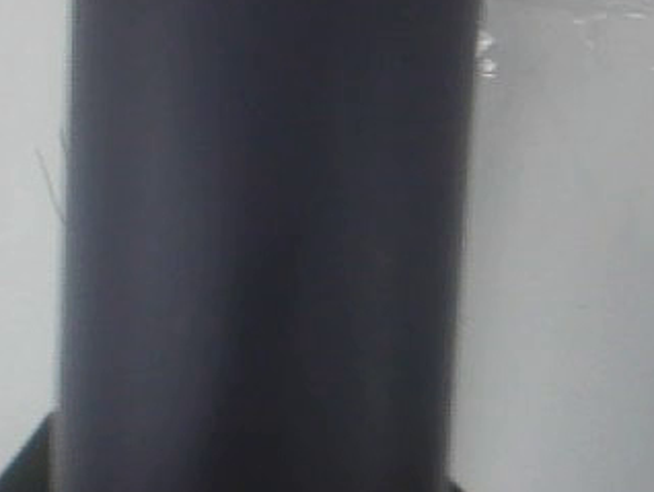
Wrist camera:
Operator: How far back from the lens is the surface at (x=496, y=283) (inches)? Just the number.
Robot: 11.6
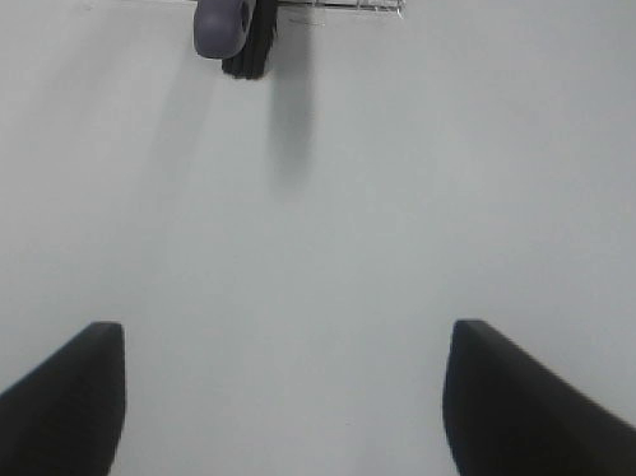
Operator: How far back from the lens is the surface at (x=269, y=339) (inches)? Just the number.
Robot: 14.6
